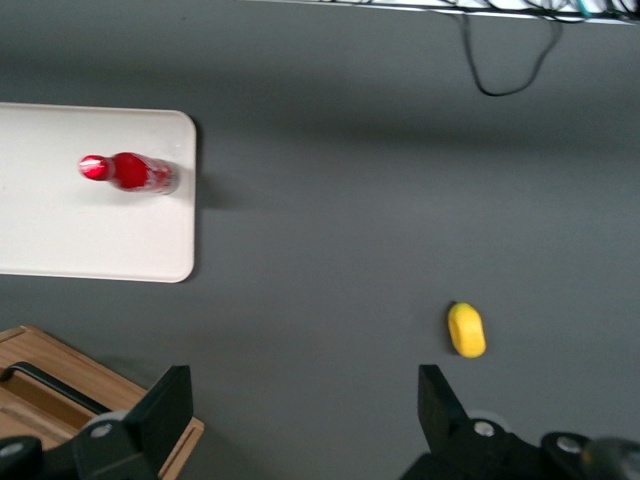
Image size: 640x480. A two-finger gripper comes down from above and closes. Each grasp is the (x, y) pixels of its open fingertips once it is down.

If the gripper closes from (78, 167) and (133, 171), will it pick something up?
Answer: Yes

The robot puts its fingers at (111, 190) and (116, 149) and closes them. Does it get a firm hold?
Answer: Yes

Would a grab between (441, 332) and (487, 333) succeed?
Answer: Yes

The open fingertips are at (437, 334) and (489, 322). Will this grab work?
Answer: Yes

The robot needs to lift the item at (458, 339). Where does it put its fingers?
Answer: [[444, 331], [483, 324]]

